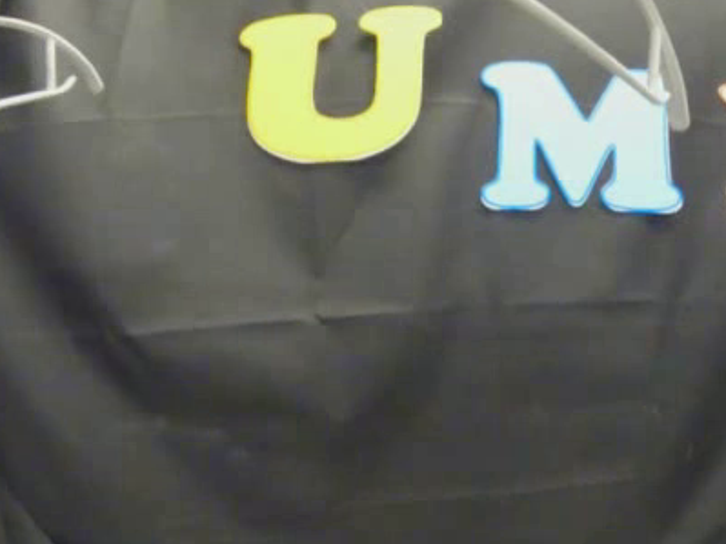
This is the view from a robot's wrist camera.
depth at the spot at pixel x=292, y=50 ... 84 cm.
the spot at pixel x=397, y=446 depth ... 85 cm.
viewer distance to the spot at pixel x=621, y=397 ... 82 cm.
